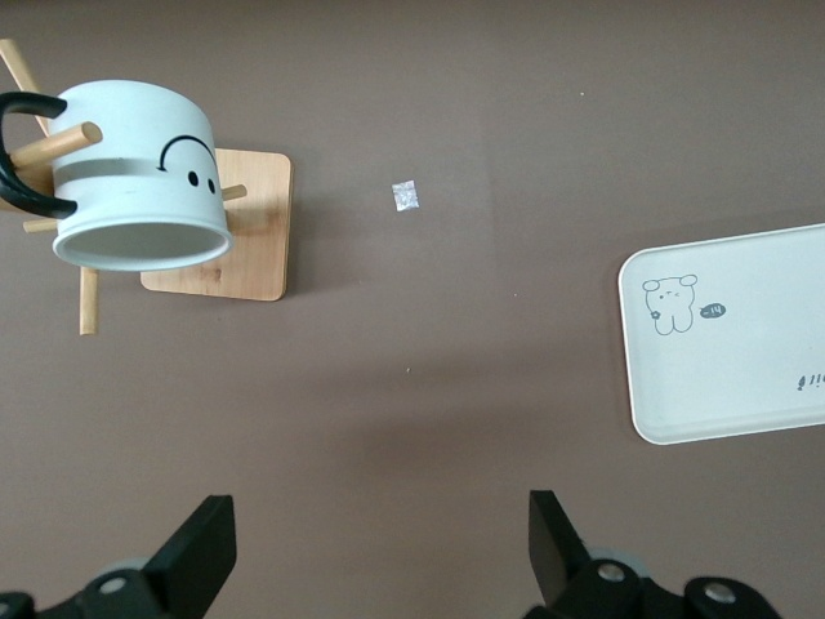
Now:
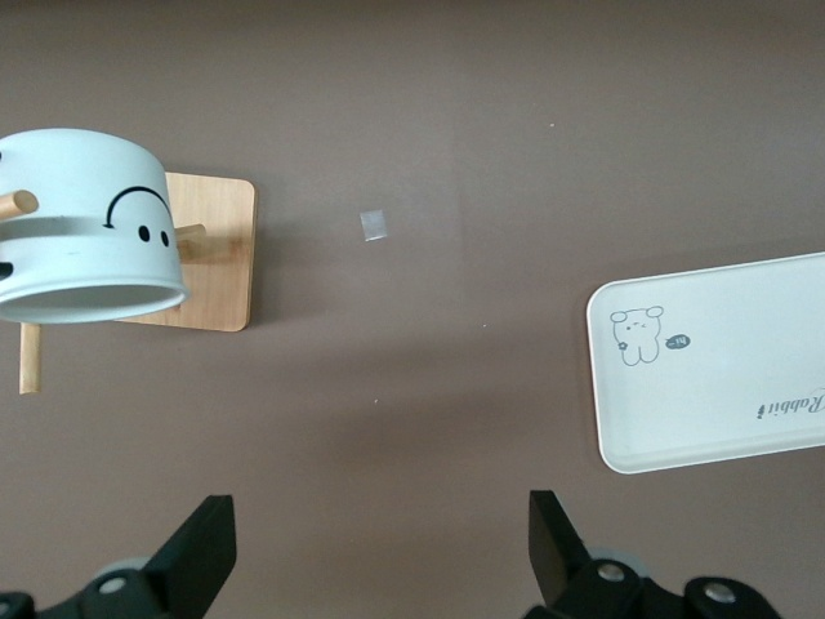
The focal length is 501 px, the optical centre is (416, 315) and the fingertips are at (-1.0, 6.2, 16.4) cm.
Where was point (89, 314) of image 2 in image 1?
[141, 263]
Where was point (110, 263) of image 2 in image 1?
[162, 203]
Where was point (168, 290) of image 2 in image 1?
[214, 236]
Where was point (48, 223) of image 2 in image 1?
[108, 164]
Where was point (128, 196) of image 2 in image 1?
[179, 143]
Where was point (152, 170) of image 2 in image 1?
[201, 123]
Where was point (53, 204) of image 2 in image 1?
[114, 146]
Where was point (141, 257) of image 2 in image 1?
[190, 199]
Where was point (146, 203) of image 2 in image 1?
[195, 151]
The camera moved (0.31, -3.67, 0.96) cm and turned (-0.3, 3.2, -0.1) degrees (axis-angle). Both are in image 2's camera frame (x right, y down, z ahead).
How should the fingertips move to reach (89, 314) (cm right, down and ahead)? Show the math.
In image 1: (141, 263)
Lens distortion: small
With the camera's turn undone = (141, 263) rotated by (0.3, -3.2, 0.1) degrees = (103, 258)
Shift in y = 258 - 314 = -56 px
Pixels from centre = 258 - 315 = -57 px
Depth = (focal length × move down - pixels from centre × move ahead) / shift = (501 × (-3.67) - (-57) × 0.96) / (-56) = (-1838.67 - (-54.72)) / (-56) = -1783.95 / (-56) = 31.9 cm
Right of the camera ≈ -21.0 cm
Down from the camera ≈ -0.1 cm
Offset = (right, down, depth) - fingertips = (-21.0, -0.1, 31.9) - (-1.0, 6.2, 16.4) = (-20.0, -6.3, 15.5) cm
Would the fingertips close on that exact spot? no
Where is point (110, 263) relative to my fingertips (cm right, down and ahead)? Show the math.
In image 1: (162, 203)
Lens distortion: small
With the camera's turn undone = (162, 203) rotated by (0.3, -3.2, 0.1) degrees = (126, 196)
Shift in y = 196 - 263 = -67 px
Pixels from centre = 196 - 315 = -119 px
Depth = (focal length × move down - pixels from centre × move ahead) / shift = (501 × (-3.67) - (-119) × 0.96) / (-67) = (-1838.67 - (-114.24)) / (-67) = -1724.43 / (-67) = 25.7 cm
Right of the camera = (x - centre x) × depth / focal length = (110 - 416) × 25.7 / 501 = -15.7 cm
Down from the camera = (y - centre y) × depth / focal length = (263 - 315) × 25.7 / 501 = -2.7 cm
Offset = (right, down, depth) - fingertips = (-15.7, -2.7, 25.7) - (-1.0, 6.2, 16.4) = (-14.7, -8.9, 9.3) cm
Would the fingertips close on that exact spot? no
